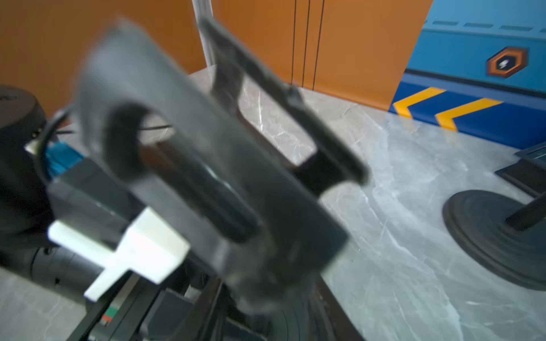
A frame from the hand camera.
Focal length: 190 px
camera to pixel x=368, y=191 distance pls
Round it. Answer: It's about 0.28 m away.
Between pixel x=332, y=86 and pixel x=441, y=285, which is at greater depth? Answer: Pixel x=332, y=86 sits farther back.
Do you think pixel x=314, y=296 or pixel x=417, y=262 is closer to the camera? Answer: The closer one is pixel x=314, y=296.
What's the straight distance from pixel x=368, y=191 over to pixel x=417, y=262? Round it. Answer: 0.10 m
